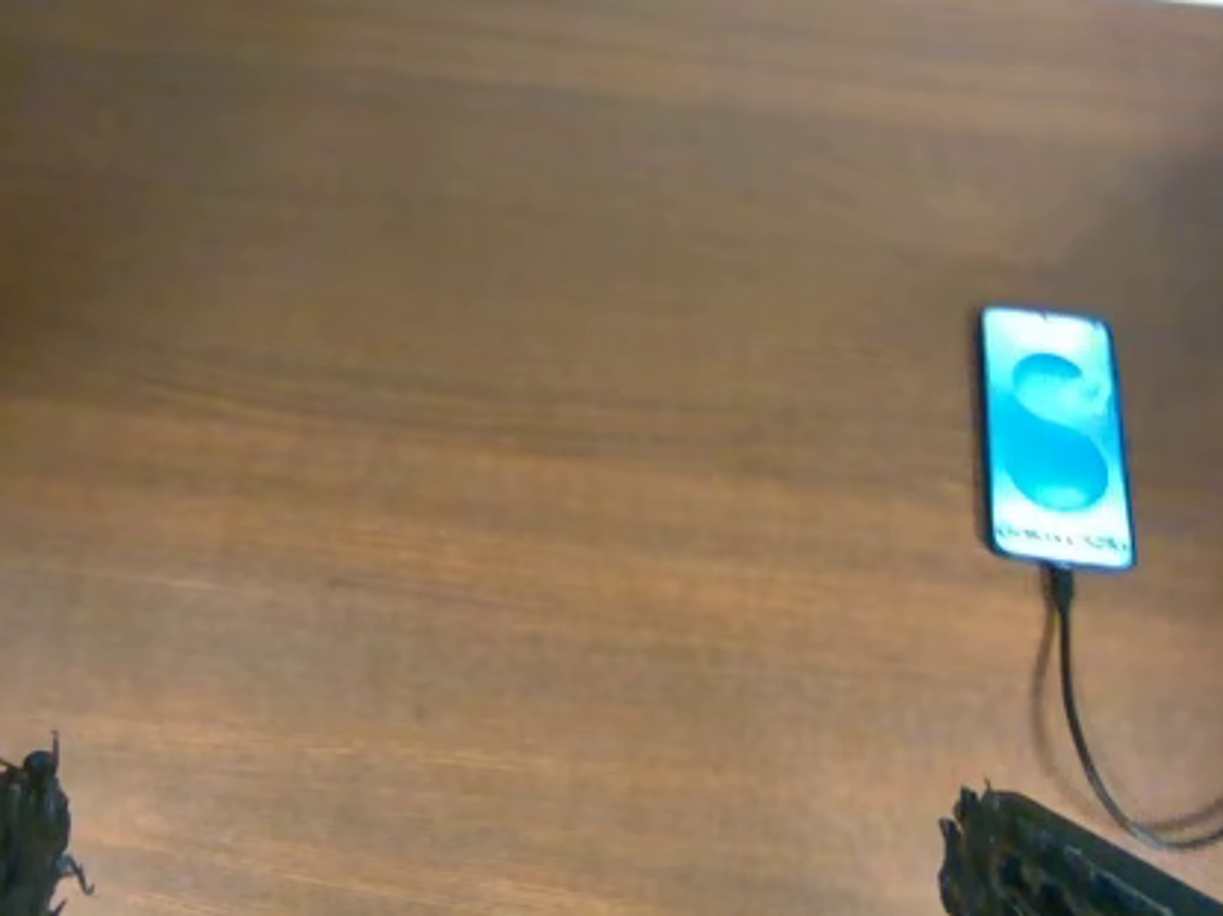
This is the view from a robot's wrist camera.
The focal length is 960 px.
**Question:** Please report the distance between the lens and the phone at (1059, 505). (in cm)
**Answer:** From the lens, the phone at (1059, 505) is about 51.8 cm away.

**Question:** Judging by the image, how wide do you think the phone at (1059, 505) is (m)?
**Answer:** Side to side, the width of the phone at (1059, 505) is about 0.080 m.

